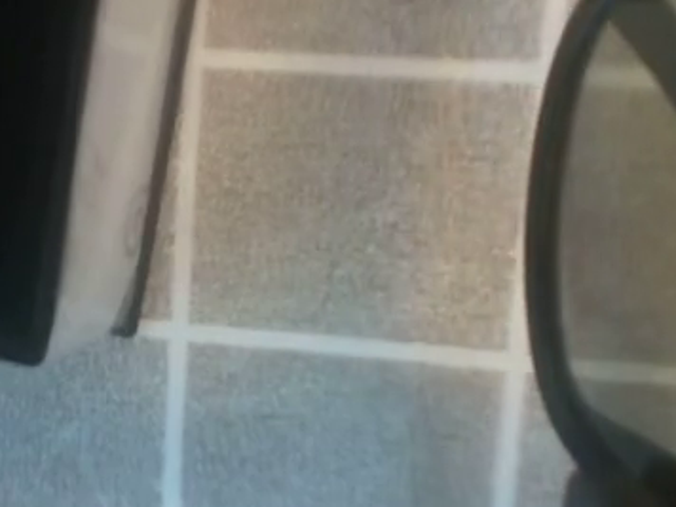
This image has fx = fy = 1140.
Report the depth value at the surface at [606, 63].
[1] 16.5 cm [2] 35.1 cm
[1] 16.5 cm
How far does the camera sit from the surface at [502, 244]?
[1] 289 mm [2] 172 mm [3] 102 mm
[2] 172 mm
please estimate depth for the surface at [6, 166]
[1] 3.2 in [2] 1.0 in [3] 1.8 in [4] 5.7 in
[4] 5.7 in
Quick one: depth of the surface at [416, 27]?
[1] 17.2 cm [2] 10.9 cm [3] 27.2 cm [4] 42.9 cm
[1] 17.2 cm
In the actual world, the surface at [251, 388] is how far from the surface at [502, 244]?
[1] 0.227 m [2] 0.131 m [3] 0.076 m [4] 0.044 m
[4] 0.044 m
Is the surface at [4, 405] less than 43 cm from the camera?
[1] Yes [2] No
[1] Yes
